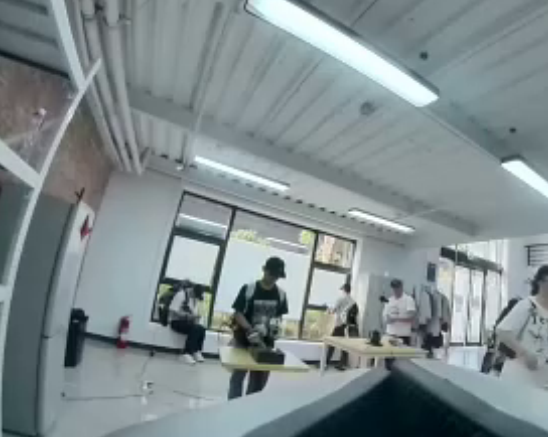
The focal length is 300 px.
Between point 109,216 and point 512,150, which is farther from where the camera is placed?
point 109,216

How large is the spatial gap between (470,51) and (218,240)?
464.8 centimetres

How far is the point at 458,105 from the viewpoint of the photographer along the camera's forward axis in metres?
2.003

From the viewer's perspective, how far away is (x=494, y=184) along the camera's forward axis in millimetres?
2955

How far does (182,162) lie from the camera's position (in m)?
4.972

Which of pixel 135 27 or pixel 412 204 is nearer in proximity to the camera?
pixel 135 27

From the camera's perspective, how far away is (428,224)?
4.316 metres

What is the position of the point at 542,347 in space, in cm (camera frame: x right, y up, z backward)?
(171.0, -91.0, -140.6)

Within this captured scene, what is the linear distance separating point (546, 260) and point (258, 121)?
5.117 metres

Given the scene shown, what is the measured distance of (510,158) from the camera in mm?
1876

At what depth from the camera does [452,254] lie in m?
4.583

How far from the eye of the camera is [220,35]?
7.037 feet

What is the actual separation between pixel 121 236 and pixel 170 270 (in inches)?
35.27

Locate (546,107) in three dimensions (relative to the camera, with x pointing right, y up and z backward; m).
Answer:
(1.971, 0.882, -1.595)

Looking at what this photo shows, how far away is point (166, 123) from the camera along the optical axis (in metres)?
3.265

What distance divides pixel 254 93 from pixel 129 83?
1390mm

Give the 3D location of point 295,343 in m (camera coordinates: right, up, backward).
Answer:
(0.283, -2.164, -5.187)

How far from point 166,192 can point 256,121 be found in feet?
8.132

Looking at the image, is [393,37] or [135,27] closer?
[393,37]

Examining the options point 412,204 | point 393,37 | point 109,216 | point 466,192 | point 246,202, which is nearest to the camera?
point 393,37

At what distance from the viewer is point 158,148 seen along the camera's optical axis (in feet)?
15.127

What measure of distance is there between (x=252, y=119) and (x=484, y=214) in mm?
3611

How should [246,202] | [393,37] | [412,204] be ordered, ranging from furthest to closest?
[246,202] → [412,204] → [393,37]
